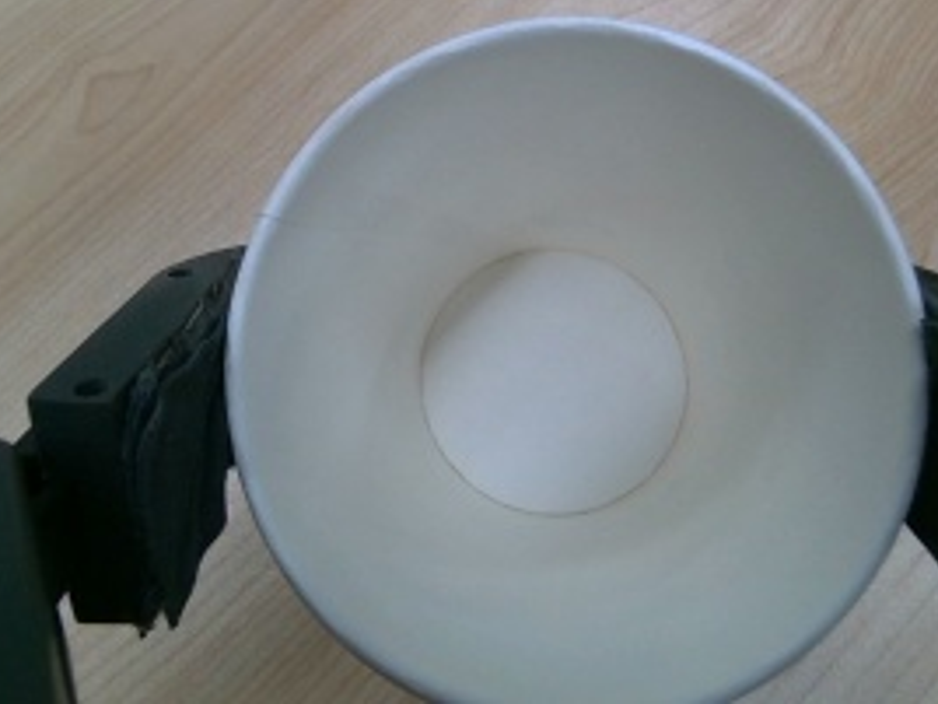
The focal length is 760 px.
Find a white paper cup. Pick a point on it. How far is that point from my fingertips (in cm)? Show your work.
Where the fingertips would meet: pixel (526, 334), depth ≈ 11.4 cm
White paper cup: pixel (579, 376), depth ≈ 12.8 cm
Ahead = object depth − fingertip depth = 12.8 − 11.4 = 1.4 cm
Right of the fingertips ≈ 1.0 cm
Down from the fingertips ≈ 0.8 cm
Total distance = √(ahead² + right² + down²) = √(1.4² + 1.0² + 0.8²) = 1.9 cm
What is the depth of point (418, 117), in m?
0.092
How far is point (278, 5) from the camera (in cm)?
17.8
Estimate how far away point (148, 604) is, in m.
0.072
